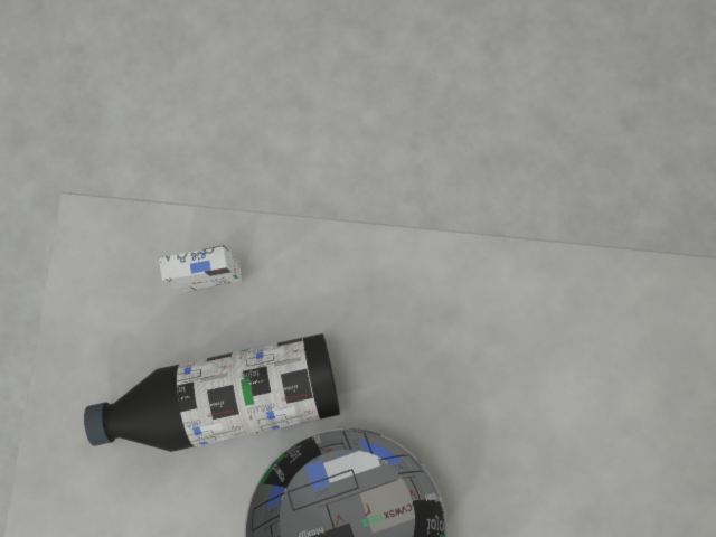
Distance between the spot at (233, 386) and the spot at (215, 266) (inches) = 3.4
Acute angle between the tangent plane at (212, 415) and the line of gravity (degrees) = 68
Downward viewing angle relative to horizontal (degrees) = 81
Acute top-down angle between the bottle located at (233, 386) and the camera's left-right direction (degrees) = 12
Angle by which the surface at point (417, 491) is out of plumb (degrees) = 30
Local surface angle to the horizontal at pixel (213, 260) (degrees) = 0
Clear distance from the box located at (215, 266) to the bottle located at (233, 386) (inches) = 2.2
